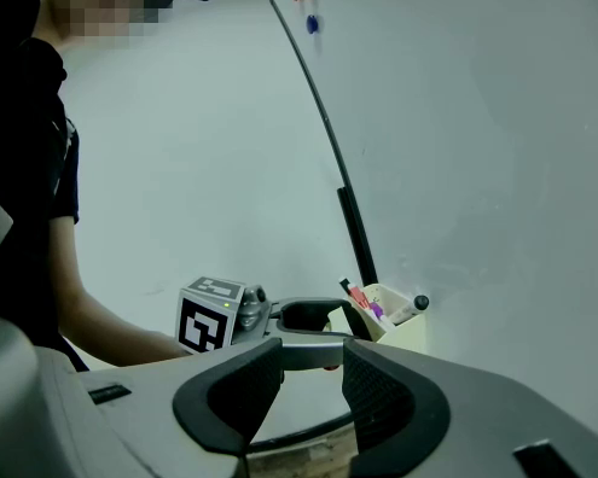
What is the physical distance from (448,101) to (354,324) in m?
0.208

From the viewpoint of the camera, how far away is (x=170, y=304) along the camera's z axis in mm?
655

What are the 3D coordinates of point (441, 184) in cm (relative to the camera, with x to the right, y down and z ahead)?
(10.2, -4.1, 10.8)

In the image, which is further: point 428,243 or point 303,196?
point 303,196

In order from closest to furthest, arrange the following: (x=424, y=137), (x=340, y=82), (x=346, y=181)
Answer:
(x=424, y=137) → (x=340, y=82) → (x=346, y=181)

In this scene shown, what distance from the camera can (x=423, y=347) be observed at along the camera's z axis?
15.9 centimetres

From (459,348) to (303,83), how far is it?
3.552 feet

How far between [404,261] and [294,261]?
570 millimetres

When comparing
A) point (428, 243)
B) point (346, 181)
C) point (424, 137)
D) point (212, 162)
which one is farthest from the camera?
point (212, 162)

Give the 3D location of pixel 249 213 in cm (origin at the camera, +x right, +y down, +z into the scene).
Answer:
(-19.6, -10.3, 71.2)

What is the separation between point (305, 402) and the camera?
68.0 centimetres

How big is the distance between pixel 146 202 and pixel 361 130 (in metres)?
0.848

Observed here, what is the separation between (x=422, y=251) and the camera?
0.149 meters

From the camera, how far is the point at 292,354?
15.1cm

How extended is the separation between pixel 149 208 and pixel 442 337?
0.953 metres

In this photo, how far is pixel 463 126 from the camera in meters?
0.075

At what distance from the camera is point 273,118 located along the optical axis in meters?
0.729

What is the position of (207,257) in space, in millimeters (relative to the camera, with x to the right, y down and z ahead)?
(-363, 71, 685)

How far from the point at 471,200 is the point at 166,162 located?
937 millimetres

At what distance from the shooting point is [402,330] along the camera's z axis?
153 millimetres

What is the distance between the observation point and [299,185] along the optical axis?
74.1 cm

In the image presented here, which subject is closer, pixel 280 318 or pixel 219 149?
pixel 280 318

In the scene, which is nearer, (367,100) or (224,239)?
(367,100)
